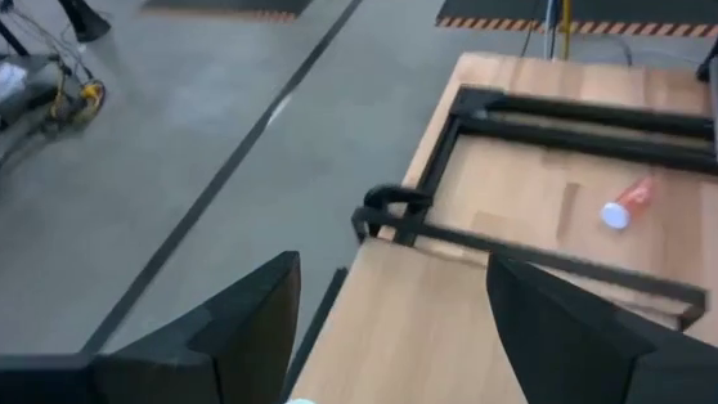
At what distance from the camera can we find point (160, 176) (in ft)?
6.19

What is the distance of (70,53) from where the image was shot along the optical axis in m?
2.63

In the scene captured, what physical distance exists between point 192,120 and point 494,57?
181.6 centimetres

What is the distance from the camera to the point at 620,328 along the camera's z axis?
0.214ft

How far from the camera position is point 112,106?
232.1 centimetres

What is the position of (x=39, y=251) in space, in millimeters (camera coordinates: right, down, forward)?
(-1348, 209, 1733)

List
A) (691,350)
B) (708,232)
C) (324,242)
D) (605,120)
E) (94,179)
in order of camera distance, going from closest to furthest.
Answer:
(691,350), (708,232), (605,120), (324,242), (94,179)

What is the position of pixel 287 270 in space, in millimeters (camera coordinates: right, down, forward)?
(-16, 15, 92)

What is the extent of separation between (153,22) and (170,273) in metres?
2.15

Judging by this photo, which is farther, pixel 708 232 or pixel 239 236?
pixel 239 236

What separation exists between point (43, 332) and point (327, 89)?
5.028 ft

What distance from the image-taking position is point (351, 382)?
24.7 cm

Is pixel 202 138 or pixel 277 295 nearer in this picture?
pixel 277 295

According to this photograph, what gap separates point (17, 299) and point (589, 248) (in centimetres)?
197.7

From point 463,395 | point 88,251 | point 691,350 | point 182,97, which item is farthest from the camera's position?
point 182,97

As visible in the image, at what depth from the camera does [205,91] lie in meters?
2.24

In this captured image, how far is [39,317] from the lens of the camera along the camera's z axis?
152.7 cm

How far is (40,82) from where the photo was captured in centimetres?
243.0

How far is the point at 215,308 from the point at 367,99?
1946 millimetres

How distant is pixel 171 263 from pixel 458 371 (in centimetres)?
154.5

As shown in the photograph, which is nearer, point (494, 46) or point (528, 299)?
point (528, 299)

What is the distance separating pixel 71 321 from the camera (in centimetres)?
149.5

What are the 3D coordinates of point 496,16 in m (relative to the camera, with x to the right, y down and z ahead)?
(0.722, -0.983, 2.180)
